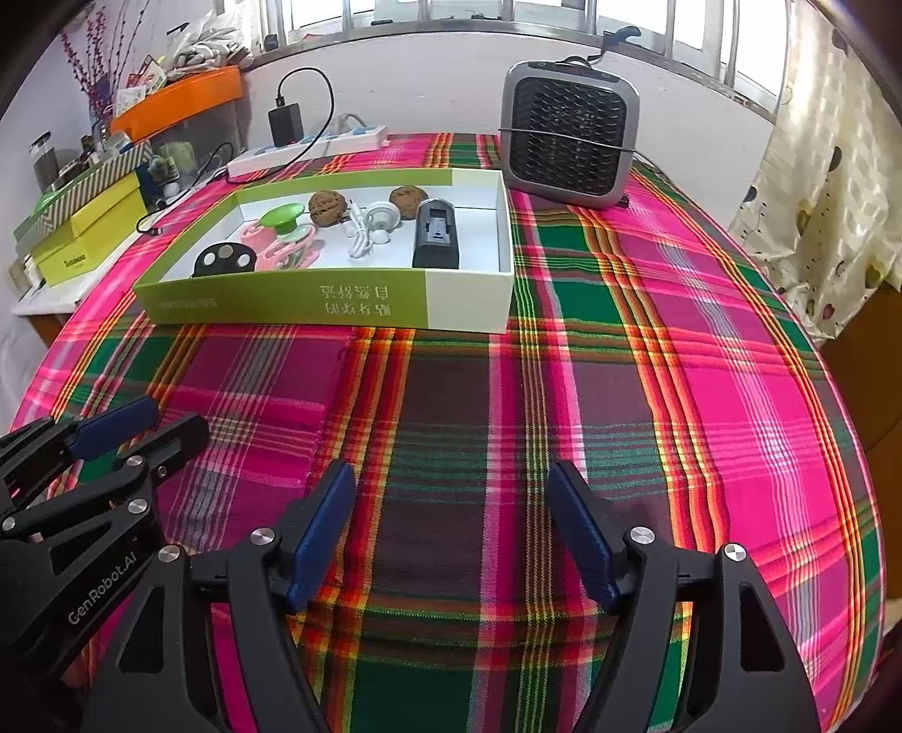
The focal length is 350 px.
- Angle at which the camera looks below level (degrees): 50 deg
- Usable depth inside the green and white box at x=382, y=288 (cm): 3 centimetres
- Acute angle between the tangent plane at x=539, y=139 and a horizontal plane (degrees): 87 deg
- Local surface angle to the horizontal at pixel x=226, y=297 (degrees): 90 deg
